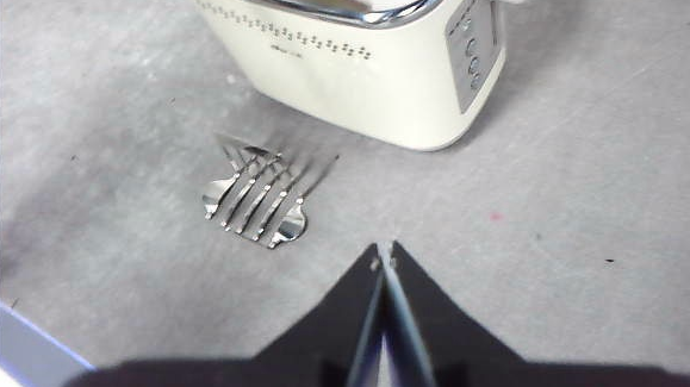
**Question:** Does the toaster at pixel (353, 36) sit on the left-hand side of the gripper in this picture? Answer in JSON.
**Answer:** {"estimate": true}

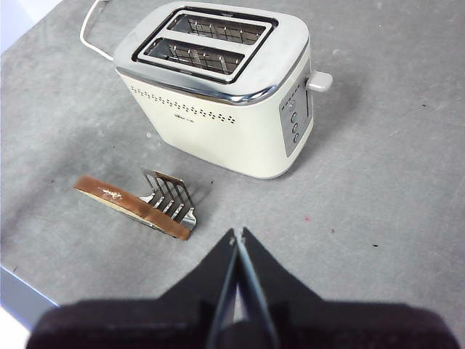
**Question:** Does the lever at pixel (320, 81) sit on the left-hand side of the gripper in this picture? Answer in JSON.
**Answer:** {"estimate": false}

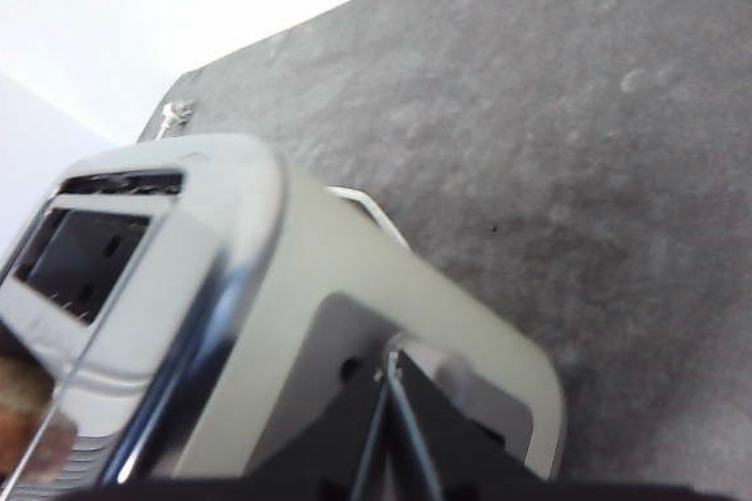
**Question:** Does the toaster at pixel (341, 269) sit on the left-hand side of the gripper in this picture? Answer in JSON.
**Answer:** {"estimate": true}

